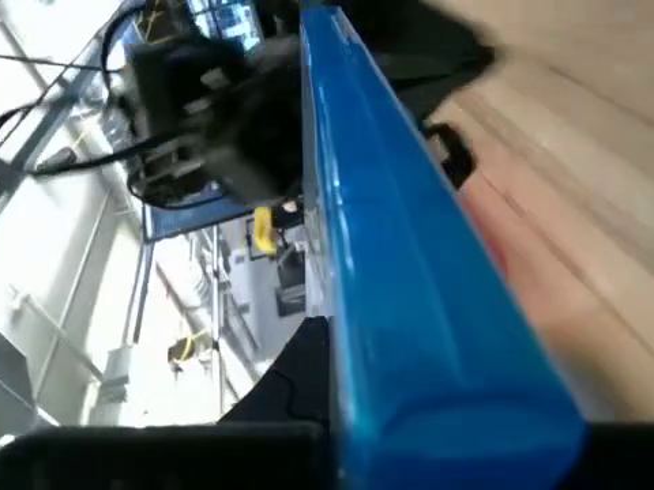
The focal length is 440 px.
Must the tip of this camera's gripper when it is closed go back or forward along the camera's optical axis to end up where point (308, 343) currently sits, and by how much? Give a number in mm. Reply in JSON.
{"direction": "back", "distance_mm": 23}

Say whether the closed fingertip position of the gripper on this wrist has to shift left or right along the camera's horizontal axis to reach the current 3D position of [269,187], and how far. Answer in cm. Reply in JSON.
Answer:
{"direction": "left", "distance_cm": 3.2}

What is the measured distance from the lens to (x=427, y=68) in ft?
0.587

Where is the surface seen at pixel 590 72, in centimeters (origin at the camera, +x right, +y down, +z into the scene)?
(12.9, -8.5, 22.8)

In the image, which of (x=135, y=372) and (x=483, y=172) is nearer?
(x=483, y=172)

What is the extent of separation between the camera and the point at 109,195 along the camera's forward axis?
3.992 m

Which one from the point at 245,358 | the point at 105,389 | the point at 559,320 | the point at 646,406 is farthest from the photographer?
the point at 245,358

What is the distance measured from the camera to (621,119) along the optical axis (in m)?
0.217

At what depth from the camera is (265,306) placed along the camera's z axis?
158.46 inches

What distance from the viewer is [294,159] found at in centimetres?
23.7

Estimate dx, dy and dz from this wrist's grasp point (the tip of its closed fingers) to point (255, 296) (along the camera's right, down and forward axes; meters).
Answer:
(-0.667, 0.450, 3.916)

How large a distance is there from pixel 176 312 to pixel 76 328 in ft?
3.073

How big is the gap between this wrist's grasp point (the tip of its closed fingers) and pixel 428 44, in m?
0.134

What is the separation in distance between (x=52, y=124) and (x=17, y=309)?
1183 mm

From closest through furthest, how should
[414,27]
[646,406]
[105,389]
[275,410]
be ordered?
[275,410] < [414,27] < [646,406] < [105,389]

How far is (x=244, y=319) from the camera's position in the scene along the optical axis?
13.105 feet

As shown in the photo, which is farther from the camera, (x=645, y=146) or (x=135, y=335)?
(x=135, y=335)

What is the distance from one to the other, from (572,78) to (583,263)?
110 mm

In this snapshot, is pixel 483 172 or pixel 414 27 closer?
pixel 414 27

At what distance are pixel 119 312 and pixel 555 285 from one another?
3.799m

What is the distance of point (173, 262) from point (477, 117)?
12.870 feet

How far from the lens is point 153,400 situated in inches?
129.62

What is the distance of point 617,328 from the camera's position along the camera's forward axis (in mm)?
266

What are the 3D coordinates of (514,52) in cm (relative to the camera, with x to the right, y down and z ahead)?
(11.7, -12.1, 28.8)

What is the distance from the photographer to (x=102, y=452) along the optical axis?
0.111 feet

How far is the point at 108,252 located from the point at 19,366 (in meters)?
1.604

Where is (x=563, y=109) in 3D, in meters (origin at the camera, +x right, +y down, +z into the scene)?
(0.131, -0.076, 0.257)
